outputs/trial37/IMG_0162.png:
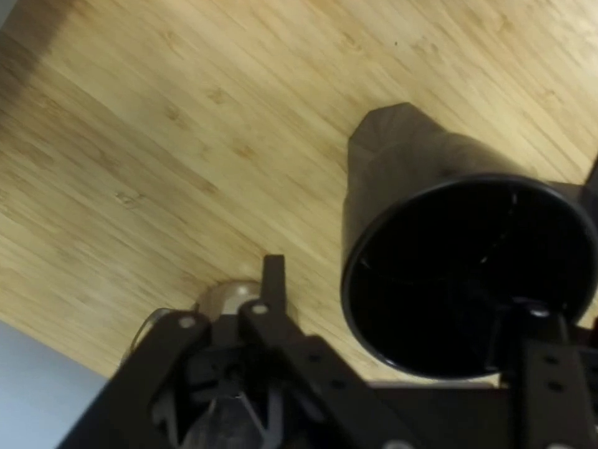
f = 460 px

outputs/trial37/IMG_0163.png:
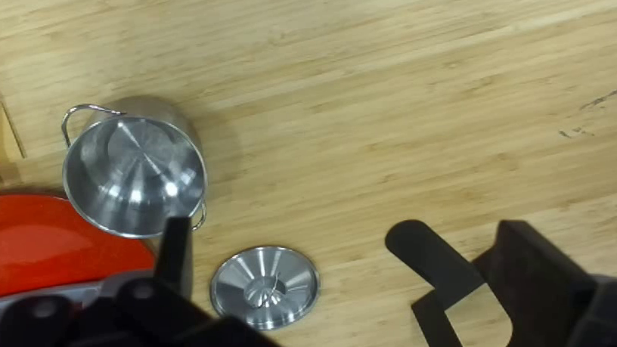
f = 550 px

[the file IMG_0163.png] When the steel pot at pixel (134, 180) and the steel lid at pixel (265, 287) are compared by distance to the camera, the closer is the steel pot.
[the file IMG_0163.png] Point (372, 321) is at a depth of 68.0 centimeters.
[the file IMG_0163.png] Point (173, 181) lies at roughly 51.3 centimeters from the camera.
